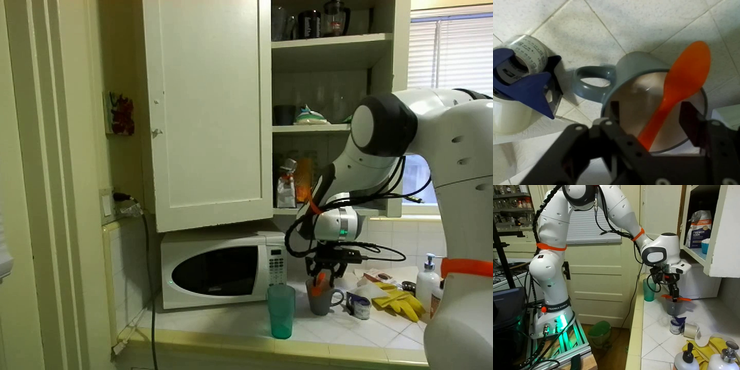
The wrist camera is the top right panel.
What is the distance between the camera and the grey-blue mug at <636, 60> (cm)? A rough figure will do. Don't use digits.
twenty centimetres
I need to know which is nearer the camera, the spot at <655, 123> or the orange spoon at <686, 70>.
the orange spoon at <686, 70>
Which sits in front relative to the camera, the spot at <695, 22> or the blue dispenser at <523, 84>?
the blue dispenser at <523, 84>
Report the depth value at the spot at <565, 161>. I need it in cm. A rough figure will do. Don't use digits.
nine centimetres
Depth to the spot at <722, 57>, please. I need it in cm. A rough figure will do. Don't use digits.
twenty-six centimetres
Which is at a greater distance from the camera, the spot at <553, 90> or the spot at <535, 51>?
the spot at <553, 90>
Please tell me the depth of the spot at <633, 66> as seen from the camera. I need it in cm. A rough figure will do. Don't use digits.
seventeen centimetres
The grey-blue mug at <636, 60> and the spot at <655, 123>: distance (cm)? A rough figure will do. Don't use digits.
seven centimetres
